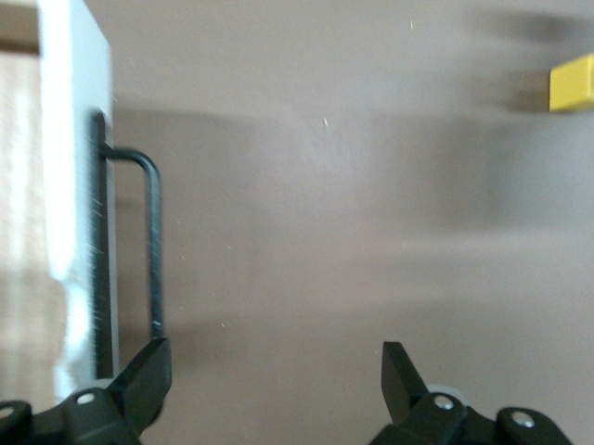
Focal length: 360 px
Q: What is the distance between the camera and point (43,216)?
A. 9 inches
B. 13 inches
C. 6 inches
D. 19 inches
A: A
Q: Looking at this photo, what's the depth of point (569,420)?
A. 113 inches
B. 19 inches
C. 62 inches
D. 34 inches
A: B
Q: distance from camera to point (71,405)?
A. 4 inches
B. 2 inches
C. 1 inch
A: A
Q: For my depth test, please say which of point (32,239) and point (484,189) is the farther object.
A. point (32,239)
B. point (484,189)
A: B
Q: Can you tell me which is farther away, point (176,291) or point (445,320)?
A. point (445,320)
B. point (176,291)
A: A
